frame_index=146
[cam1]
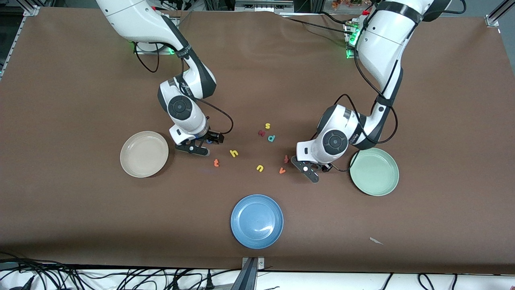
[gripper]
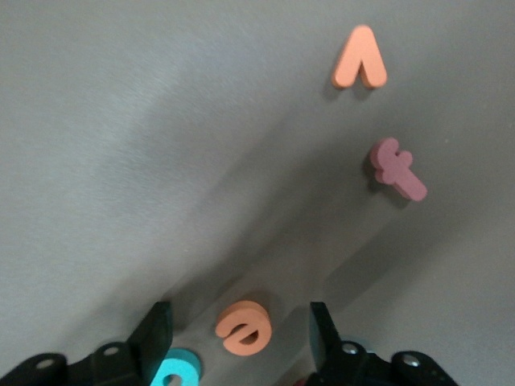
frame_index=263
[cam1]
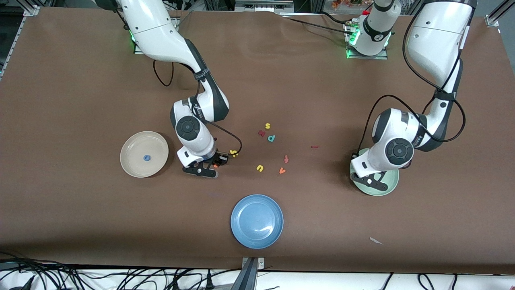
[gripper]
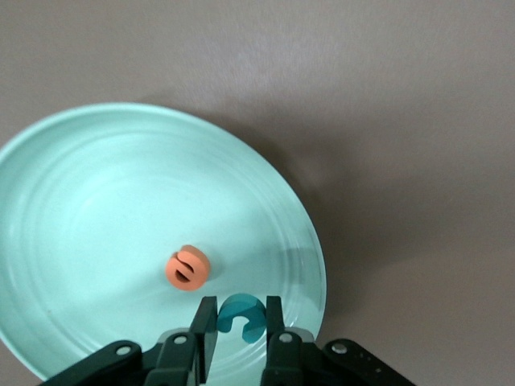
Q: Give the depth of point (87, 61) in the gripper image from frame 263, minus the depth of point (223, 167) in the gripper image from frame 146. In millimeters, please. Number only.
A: 21
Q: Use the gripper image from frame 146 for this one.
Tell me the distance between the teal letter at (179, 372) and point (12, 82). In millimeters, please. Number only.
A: 148
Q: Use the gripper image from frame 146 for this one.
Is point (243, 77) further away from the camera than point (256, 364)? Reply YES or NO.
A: NO
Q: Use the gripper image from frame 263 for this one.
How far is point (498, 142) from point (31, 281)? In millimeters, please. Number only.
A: 277
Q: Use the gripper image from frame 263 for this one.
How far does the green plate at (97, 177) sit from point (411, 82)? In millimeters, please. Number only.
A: 176
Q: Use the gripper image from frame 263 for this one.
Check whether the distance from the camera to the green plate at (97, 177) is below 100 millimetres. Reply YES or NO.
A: NO
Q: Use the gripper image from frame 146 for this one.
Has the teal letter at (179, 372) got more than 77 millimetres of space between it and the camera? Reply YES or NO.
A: YES
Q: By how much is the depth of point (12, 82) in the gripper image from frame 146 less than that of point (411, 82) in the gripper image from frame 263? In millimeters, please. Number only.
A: 32
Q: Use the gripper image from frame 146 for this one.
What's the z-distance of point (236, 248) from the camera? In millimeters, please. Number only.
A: 149
